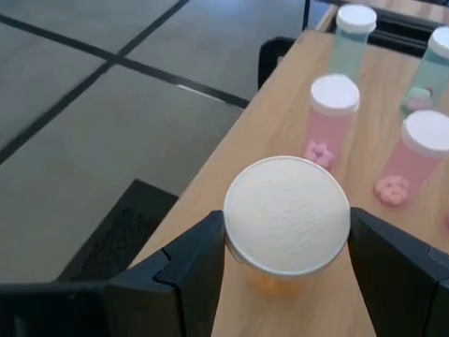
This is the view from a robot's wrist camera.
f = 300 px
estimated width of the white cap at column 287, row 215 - 4.1 centimeters
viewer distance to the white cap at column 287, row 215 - 9.8 centimeters
